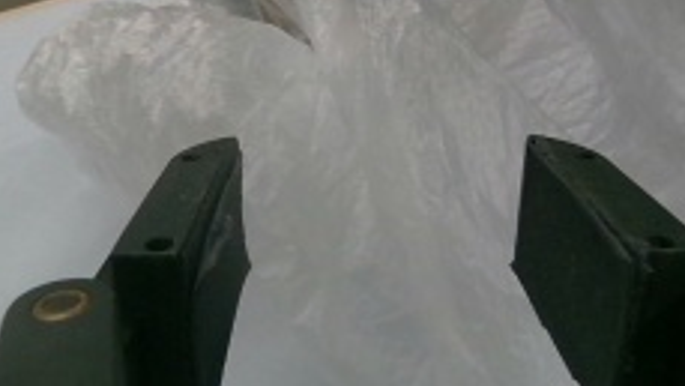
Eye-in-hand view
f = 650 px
viewer distance to pixel (596, 267) = 7.7 cm
which nearer pixel (130, 288) vs pixel (1, 184) = pixel (130, 288)
depth reading for pixel (160, 207) = 8.1 cm
depth of pixel (174, 258) = 7.1 cm
